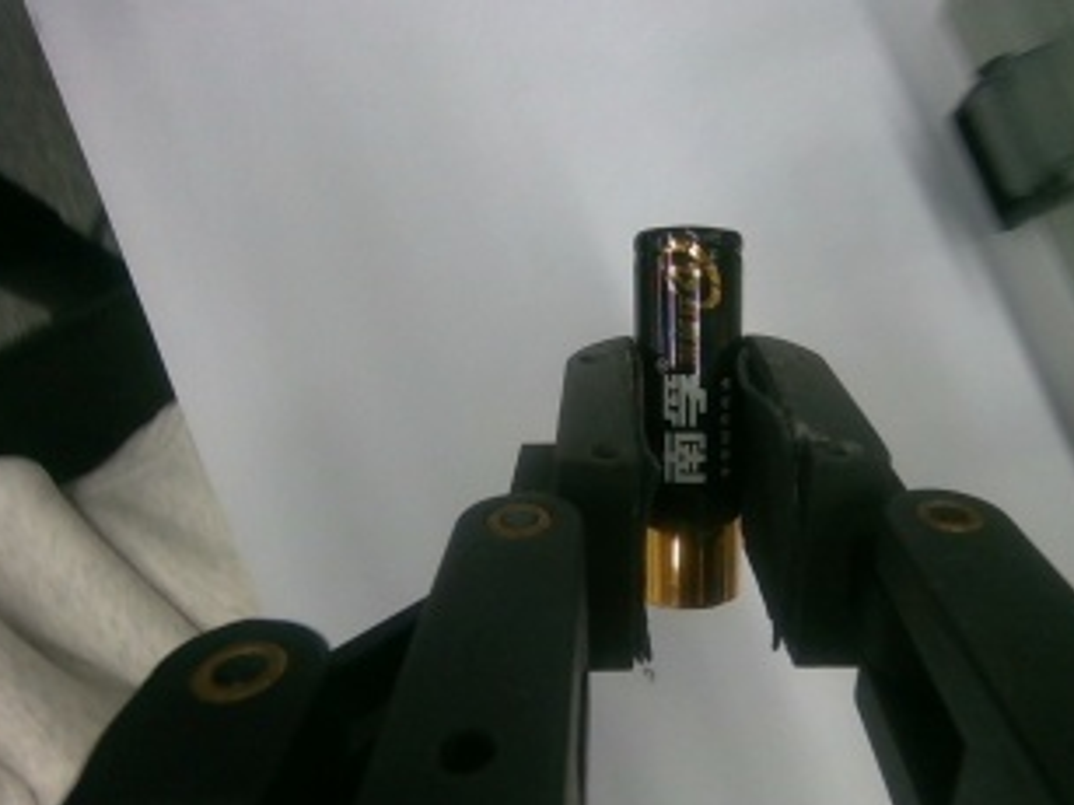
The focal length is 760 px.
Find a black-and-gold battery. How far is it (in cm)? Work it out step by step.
Position in the image: (687, 257)
Endpoints: (687, 229), (687, 607)
Span in the image = 607 − 229 = 378 px
True span ≈ 4.9 cm
Depth = focal length × true span ÷ span in the image = 760 × 4.9 ÷ 378 = 9.9 cm
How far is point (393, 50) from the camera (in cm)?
17.3
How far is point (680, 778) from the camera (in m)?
0.161
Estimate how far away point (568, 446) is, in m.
0.080
